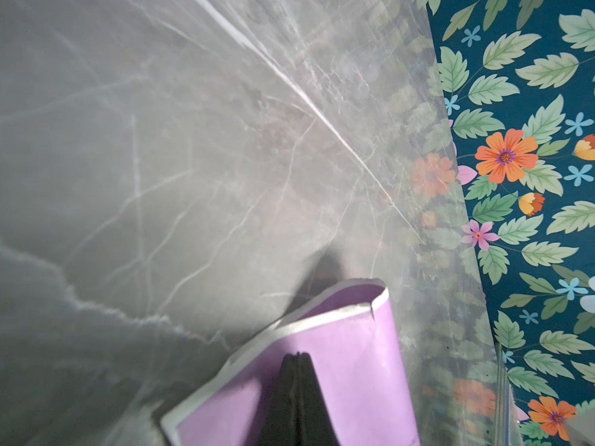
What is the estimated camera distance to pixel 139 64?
0.07m

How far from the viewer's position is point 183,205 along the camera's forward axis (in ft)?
0.25

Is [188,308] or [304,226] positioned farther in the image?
[304,226]

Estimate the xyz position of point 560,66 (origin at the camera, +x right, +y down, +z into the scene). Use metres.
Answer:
(0.398, -0.222, 0.371)

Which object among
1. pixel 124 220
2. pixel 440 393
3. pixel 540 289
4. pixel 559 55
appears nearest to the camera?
pixel 124 220

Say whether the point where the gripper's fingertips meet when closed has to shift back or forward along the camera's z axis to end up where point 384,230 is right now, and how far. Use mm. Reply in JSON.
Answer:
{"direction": "forward", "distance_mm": 78}

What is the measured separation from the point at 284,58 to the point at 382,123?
0.342 feet

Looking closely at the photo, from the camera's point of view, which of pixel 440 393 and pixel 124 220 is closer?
pixel 124 220

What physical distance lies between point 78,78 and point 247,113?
1.97 inches

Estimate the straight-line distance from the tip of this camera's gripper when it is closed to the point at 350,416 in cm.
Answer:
2.9

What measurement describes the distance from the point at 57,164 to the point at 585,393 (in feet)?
2.49

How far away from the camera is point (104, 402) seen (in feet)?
0.19

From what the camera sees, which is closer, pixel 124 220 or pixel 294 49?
pixel 124 220

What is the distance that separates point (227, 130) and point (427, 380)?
0.23 meters

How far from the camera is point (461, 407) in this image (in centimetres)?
25.6

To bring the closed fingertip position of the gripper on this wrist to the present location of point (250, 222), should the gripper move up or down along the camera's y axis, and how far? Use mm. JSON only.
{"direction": "up", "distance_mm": 51}

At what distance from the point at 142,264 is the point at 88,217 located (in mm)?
16

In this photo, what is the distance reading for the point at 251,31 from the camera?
105 millimetres

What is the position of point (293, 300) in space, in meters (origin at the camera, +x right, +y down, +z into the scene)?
(-0.002, 0.030, 0.102)

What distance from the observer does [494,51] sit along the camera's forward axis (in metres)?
0.41

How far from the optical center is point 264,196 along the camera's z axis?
99 millimetres

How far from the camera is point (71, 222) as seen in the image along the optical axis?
58 mm

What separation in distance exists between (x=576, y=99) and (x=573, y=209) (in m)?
0.16

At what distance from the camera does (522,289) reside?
1.542 feet

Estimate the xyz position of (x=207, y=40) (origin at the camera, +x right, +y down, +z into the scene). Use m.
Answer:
(-0.032, -0.060, 0.089)

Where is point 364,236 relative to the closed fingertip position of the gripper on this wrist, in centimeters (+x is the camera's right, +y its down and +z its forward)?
(3.9, -4.3, 5.6)

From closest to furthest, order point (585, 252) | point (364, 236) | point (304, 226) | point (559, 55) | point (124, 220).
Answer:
1. point (124, 220)
2. point (304, 226)
3. point (364, 236)
4. point (559, 55)
5. point (585, 252)
